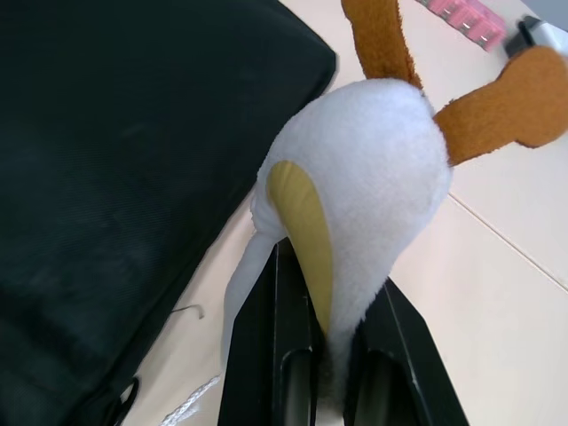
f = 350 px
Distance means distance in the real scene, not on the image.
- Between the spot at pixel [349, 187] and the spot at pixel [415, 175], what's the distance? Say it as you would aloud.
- One centimetre
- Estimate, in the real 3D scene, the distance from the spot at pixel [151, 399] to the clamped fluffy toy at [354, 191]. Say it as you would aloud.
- Eleven centimetres
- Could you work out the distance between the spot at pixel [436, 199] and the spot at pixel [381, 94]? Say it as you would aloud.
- Two centimetres
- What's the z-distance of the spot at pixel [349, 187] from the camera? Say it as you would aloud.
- Six centimetres
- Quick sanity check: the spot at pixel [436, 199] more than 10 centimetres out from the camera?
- No
